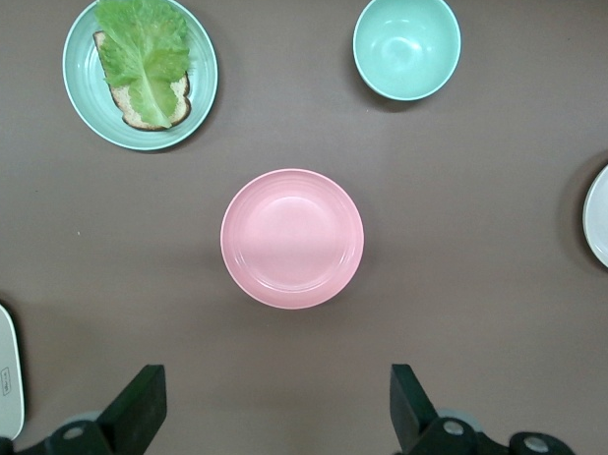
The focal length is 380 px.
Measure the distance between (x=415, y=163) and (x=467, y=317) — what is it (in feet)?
0.812

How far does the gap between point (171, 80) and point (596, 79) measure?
58.8 centimetres

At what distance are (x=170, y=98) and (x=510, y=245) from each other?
20.62 inches

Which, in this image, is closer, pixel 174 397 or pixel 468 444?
pixel 468 444

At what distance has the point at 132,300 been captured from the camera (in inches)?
22.23

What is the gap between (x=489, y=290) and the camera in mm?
571

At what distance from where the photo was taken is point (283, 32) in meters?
0.519

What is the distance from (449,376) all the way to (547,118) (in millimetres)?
409

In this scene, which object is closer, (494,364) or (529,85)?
(529,85)

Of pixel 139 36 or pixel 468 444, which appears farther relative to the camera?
pixel 139 36

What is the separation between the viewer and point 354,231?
1.756ft

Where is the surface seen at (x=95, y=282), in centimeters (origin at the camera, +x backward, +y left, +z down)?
(-56.0, 30.8, 8.2)

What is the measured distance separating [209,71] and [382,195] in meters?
0.294

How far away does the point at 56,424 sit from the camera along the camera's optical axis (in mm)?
589

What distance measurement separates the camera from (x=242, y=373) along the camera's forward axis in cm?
58.2

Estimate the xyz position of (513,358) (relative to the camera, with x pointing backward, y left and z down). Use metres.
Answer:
(-0.586, -0.324, 0.203)

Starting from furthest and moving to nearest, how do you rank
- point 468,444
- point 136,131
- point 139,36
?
point 136,131 → point 139,36 → point 468,444

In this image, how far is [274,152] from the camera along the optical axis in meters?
0.541

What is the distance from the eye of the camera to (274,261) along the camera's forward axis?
556 millimetres

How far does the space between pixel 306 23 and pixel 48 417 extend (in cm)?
70.5

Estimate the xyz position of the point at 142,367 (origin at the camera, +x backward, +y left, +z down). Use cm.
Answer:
(-57.9, 24.8, 21.4)

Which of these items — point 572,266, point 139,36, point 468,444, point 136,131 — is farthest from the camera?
point 572,266

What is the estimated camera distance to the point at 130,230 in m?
0.551
